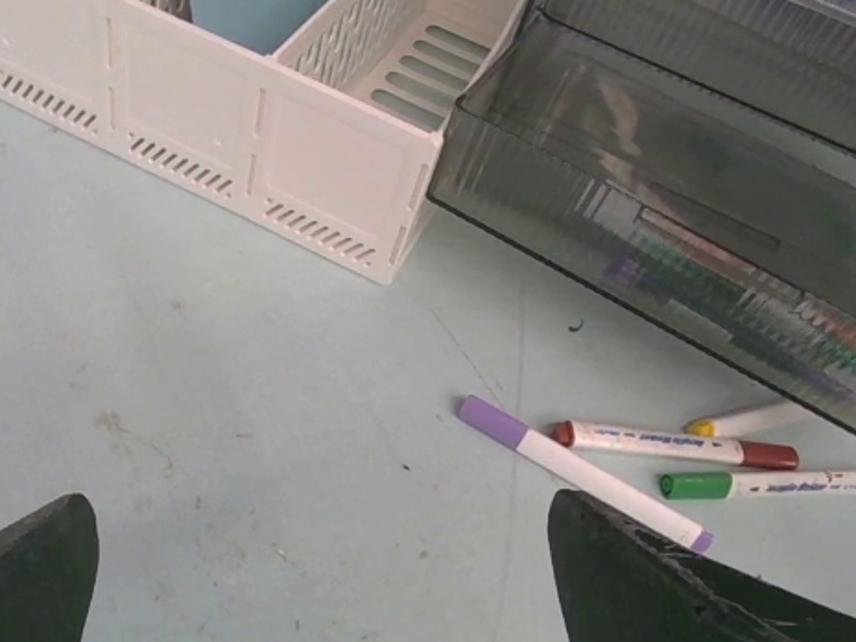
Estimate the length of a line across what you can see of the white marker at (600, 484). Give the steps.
True span ≈ 12.4 cm
Opposite edges: (461, 404), (709, 547)
Apparent span = sqrt((709 - 461)^2 + (547 - 404)^2) = 286 px
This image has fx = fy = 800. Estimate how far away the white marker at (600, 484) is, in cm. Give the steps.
Distance = focal length * true span / apparent span = 800 * 12.4 / 286 = 34.7 cm
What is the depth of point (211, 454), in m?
0.331
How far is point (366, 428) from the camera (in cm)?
35.3
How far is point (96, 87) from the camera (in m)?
0.389
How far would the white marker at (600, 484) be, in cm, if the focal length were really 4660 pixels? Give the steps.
Distance = focal length * true span / apparent span = 4660 * 12.4 / 286 = 202.0 cm
